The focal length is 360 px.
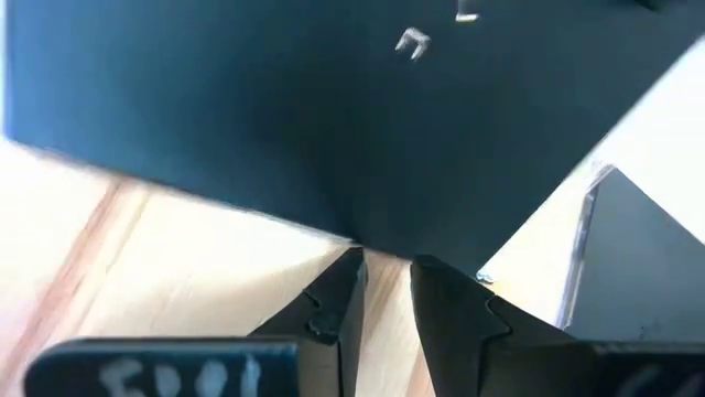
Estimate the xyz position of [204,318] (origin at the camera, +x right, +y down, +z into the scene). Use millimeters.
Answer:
(-38, 30, 90)

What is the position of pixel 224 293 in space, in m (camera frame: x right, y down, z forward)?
(-0.034, 0.024, 0.093)

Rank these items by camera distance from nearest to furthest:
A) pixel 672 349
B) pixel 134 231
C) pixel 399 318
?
pixel 672 349 < pixel 134 231 < pixel 399 318

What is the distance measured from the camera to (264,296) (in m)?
0.10

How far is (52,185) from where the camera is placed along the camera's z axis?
79mm

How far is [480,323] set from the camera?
0.06 meters

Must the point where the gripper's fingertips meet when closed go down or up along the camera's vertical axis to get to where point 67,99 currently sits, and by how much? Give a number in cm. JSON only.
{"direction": "up", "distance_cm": 4.1}

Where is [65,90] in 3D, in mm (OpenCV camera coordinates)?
(-63, -24, 77)

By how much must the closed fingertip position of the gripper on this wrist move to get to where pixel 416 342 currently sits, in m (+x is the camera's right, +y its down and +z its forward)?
(0.010, 0.027, 0.007)

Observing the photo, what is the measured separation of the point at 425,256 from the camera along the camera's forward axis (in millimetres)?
97

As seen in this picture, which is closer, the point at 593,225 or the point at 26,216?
the point at 26,216

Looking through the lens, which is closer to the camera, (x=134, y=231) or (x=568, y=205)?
(x=134, y=231)

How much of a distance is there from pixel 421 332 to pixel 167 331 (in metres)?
0.06

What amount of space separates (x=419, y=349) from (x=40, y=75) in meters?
0.12

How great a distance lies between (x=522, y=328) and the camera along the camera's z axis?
0.06m

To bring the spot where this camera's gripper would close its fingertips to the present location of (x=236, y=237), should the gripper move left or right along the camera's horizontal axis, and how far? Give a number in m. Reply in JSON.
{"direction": "left", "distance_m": 0.042}

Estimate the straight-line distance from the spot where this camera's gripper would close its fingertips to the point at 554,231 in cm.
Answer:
8.2

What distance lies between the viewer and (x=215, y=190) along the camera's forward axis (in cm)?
9.2

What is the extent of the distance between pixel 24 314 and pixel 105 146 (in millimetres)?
40

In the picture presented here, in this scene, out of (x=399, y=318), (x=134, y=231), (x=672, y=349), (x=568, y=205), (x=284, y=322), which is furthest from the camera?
(x=568, y=205)

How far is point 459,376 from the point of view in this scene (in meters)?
0.07

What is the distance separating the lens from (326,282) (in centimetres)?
8.0

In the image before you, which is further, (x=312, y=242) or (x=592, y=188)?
(x=592, y=188)

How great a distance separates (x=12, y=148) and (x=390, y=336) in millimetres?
107

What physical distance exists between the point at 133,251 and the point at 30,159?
0.03 m

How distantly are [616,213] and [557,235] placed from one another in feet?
0.14

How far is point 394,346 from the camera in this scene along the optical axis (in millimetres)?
113
